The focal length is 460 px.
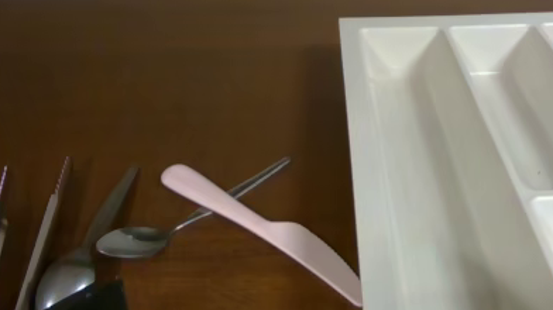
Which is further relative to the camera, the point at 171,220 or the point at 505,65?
the point at 505,65

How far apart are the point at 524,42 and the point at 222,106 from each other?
0.274 meters

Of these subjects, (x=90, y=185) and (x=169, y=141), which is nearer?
(x=90, y=185)

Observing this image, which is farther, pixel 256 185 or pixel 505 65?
pixel 505 65

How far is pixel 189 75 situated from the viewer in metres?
0.461

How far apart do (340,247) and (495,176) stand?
4.18 inches

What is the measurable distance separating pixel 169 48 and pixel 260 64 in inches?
4.19

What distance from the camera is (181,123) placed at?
40.3 cm

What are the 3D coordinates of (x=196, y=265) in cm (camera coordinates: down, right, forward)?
(6.8, -4.7, 29.3)

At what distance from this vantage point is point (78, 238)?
0.321 m

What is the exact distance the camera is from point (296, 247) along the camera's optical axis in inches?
11.36

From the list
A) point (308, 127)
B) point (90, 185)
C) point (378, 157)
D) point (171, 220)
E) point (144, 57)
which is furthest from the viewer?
point (144, 57)

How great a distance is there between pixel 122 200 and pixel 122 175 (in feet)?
0.096

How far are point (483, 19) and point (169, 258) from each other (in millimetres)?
324

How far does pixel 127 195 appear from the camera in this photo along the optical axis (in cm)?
34.5

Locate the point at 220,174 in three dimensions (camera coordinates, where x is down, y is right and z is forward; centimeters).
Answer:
(1.4, -4.0, 35.1)

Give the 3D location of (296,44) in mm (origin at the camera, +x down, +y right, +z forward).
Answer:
(-118, 23, 486)

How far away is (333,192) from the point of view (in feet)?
1.063

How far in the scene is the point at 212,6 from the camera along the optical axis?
0.576 meters

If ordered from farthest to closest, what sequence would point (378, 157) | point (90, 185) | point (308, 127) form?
point (308, 127)
point (90, 185)
point (378, 157)

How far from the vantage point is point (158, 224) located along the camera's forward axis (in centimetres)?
32.1

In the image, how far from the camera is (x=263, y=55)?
0.474 m

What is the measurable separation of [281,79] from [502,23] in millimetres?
210
